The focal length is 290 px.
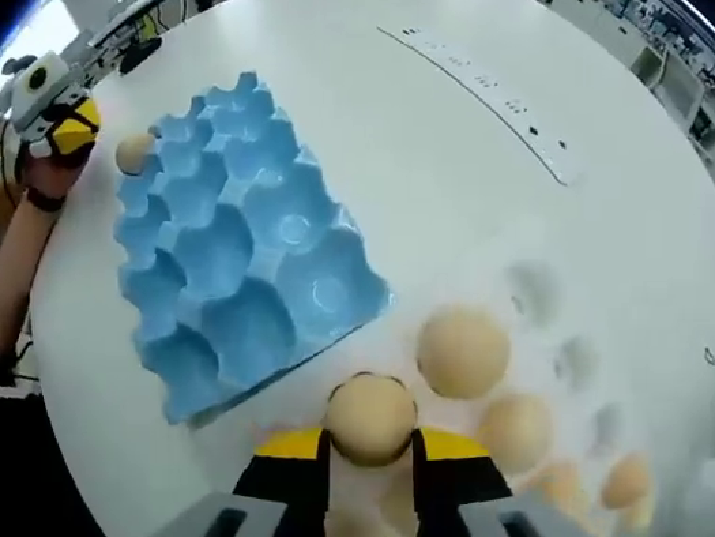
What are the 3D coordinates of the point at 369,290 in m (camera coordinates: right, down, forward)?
(0.006, 0.011, 0.141)

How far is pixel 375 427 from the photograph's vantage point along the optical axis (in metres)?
0.098

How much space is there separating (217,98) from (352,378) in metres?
0.248

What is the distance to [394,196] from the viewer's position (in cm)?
18.7

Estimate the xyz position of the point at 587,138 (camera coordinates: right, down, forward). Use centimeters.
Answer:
(24.2, -15.0, 21.1)

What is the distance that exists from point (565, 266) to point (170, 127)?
329 millimetres

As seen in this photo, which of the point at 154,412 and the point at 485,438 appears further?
the point at 154,412

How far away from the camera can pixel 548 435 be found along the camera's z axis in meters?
0.101

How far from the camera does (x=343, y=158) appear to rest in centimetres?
19.8

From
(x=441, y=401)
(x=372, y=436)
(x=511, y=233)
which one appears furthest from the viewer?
(x=511, y=233)

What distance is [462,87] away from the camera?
22.6cm

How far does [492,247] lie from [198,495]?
0.256 metres

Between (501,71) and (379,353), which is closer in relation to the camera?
(379,353)

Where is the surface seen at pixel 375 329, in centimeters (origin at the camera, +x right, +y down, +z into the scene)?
(0.8, 2.8, 13.1)

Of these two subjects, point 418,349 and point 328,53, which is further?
point 328,53

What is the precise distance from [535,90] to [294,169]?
28.6cm

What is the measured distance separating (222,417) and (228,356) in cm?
3.3

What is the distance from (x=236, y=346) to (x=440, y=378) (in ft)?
0.336

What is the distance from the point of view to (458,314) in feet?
0.411

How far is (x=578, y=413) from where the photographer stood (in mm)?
114

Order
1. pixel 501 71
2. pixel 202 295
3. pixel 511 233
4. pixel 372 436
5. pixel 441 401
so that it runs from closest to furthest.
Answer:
1. pixel 372 436
2. pixel 441 401
3. pixel 202 295
4. pixel 511 233
5. pixel 501 71

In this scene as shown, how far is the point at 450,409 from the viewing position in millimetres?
117

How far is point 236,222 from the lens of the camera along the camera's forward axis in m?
0.151
